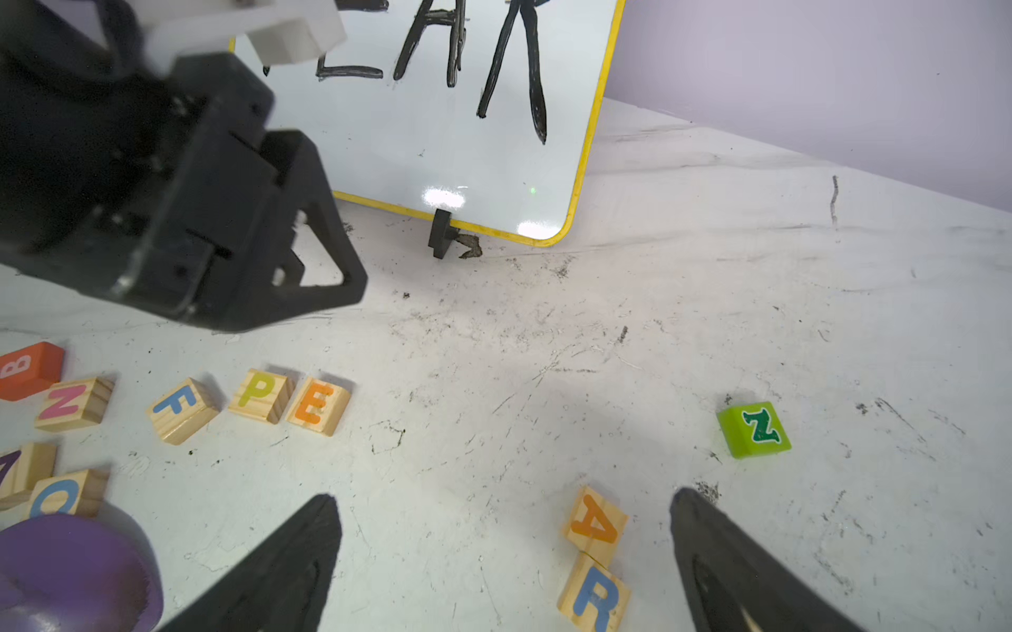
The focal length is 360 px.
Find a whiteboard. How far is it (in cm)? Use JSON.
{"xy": [412, 156], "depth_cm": 30.7}
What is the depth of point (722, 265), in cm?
32.1
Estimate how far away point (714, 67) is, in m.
0.40
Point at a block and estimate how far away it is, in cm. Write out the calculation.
Pixel: (595, 595)
Endpoints: (566, 585), (625, 609)
Size in the image = sqrt((625 - 566)^2 + (609 - 585)^2) = 64 px
Physical size ≈ 3.3 cm
Depth = focal length * physical size / size in the image = 360 * 3.3 / 64 = 18.6 cm
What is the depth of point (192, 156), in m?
0.09
